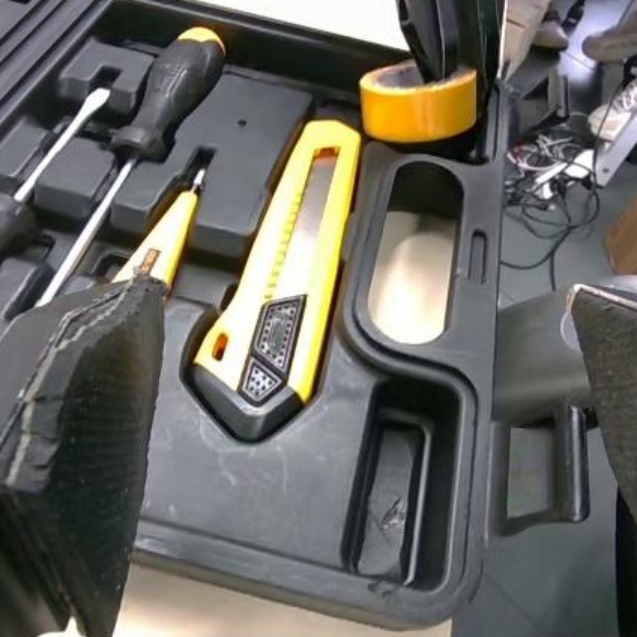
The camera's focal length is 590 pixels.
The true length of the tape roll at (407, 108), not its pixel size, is 0.043 metres.
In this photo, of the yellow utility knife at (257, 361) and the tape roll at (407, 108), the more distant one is the tape roll.
